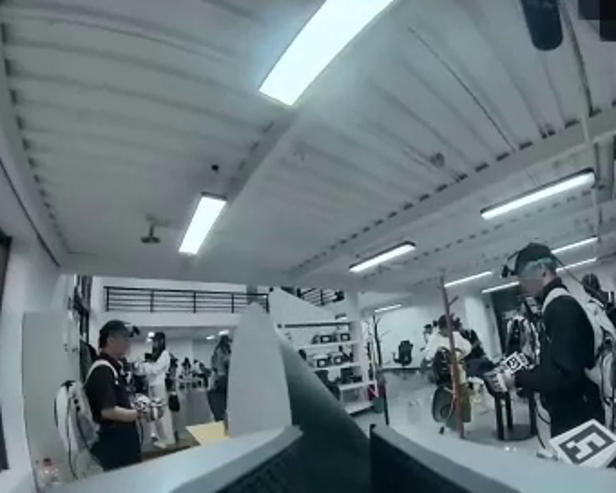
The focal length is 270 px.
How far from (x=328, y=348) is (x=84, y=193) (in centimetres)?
400.2

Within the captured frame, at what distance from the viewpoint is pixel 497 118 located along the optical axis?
1854 mm

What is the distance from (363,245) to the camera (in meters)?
3.739

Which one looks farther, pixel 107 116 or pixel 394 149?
pixel 394 149

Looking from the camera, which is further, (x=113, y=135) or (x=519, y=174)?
(x=519, y=174)

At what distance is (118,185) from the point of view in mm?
2278

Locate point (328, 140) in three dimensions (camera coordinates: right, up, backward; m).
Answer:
(0.154, 0.839, -2.138)

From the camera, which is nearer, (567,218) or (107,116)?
(107,116)

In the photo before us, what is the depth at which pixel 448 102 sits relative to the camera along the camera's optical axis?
1.760 m

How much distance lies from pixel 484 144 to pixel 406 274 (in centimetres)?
289.7

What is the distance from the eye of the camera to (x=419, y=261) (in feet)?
15.350

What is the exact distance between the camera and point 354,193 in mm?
2871

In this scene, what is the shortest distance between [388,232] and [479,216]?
4.556 feet

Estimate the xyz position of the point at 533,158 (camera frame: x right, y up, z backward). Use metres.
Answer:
(2.021, 0.892, -2.045)

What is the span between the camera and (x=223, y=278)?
439.8cm

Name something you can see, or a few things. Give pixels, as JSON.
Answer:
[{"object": "cone", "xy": [270, 392]}]

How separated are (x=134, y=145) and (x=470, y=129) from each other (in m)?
2.602

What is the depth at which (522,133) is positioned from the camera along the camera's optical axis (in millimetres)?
1961
